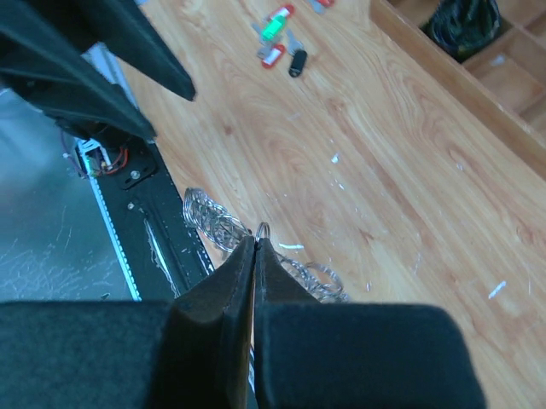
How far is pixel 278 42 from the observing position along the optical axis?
0.542 meters

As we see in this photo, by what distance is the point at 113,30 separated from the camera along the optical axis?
0.161 m

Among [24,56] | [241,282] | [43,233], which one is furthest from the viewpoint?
[43,233]

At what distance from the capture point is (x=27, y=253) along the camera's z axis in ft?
1.807

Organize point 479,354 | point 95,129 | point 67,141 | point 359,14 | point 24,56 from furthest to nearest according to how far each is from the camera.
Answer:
point 67,141 → point 359,14 → point 95,129 → point 479,354 → point 24,56

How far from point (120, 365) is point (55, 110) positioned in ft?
0.616

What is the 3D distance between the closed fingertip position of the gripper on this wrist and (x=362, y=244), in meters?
0.312

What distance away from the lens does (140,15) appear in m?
0.147

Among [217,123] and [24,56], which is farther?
[217,123]

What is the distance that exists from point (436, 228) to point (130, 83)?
55.5 cm

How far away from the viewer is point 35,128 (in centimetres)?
62.2

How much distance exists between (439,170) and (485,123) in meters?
0.085

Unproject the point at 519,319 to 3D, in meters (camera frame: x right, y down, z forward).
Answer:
(0.282, 0.133, 0.372)

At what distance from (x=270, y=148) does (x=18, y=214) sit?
0.461 m

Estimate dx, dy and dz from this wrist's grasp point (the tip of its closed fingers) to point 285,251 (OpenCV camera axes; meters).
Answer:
(0.027, 0.048, 0.305)

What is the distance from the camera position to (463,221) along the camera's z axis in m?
0.410

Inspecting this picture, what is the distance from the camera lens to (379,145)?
0.460m

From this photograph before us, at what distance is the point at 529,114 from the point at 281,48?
1.188ft

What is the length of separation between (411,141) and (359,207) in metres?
0.117

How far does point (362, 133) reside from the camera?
18.50 inches

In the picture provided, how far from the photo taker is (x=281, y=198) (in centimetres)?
47.4

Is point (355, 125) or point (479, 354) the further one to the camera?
point (355, 125)

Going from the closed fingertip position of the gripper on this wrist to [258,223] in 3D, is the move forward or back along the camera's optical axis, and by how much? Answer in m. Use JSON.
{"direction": "forward", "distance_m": 0.324}

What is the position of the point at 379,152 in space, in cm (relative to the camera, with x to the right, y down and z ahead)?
(15.0, -7.0, 45.7)

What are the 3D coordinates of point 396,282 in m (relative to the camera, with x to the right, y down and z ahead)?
(0.157, 0.100, 0.411)

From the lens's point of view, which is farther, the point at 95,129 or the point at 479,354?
the point at 95,129

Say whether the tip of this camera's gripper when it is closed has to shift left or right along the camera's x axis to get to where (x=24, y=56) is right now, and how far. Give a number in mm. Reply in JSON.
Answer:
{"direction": "left", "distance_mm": 110}
